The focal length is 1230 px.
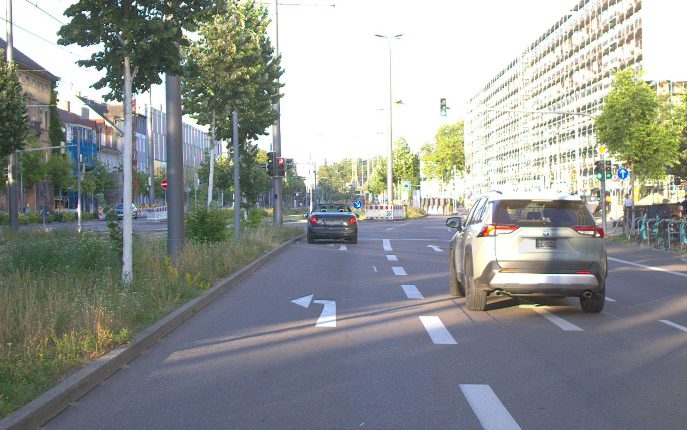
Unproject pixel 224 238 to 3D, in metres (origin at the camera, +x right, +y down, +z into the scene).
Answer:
(-2.69, 0.64, 28.34)

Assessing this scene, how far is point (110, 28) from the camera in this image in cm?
1858

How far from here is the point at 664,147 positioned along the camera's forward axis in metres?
47.3

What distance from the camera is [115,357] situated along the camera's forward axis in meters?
11.0

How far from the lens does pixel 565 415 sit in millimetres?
8908

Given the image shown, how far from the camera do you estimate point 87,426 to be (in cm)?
822

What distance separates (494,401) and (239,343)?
4176 mm

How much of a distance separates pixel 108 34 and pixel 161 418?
10876mm

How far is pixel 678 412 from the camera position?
9.02 meters

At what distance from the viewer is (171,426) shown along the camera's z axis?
8.25 meters

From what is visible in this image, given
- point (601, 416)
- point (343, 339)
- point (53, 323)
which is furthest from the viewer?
point (343, 339)

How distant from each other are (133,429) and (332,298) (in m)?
11.0

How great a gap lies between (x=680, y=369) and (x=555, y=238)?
4130 millimetres

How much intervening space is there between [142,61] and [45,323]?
269 inches

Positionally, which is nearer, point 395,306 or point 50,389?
point 50,389

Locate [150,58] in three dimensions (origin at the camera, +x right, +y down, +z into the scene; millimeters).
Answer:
(-2882, -2290, 18553)

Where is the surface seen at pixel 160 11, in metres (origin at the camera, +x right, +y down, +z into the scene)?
(-2.81, -3.06, 18.99)

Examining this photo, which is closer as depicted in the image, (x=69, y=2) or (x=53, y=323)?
(x=53, y=323)

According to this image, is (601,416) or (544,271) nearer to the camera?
(601,416)

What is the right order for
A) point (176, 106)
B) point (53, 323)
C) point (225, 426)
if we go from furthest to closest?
point (176, 106)
point (53, 323)
point (225, 426)

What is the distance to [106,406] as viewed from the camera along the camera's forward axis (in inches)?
353

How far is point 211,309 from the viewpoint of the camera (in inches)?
657

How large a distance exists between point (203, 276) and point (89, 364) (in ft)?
32.9
